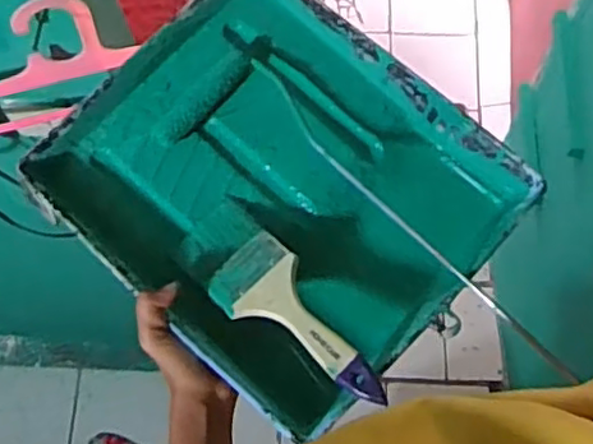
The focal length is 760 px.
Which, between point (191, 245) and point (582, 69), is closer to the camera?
point (191, 245)

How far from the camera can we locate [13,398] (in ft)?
7.551

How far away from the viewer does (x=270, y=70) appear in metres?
0.682

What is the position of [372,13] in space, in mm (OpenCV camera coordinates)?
(286, -787, 2875)

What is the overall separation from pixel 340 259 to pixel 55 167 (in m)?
0.257

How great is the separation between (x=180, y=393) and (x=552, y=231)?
142.2 cm

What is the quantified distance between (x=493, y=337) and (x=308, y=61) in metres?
1.798

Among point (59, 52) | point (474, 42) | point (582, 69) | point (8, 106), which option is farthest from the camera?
point (474, 42)

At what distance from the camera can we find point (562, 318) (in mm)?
1799

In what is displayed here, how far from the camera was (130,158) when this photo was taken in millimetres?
673

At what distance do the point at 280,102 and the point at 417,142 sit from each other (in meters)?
0.126

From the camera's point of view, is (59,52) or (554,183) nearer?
(59,52)

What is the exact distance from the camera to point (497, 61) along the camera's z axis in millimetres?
2724

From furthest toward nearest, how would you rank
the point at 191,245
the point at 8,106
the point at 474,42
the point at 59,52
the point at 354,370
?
the point at 474,42
the point at 8,106
the point at 59,52
the point at 191,245
the point at 354,370

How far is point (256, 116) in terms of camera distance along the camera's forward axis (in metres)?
0.679

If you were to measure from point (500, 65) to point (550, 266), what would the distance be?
110.3cm

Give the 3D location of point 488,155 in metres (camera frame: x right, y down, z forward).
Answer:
(0.159, -0.056, 0.634)

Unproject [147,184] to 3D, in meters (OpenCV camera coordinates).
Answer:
(-0.131, -0.033, 0.666)

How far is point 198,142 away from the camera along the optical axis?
67.7 cm

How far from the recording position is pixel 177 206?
2.161 ft

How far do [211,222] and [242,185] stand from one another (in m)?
0.043

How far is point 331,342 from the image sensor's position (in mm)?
575

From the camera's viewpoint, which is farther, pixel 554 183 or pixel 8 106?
pixel 554 183
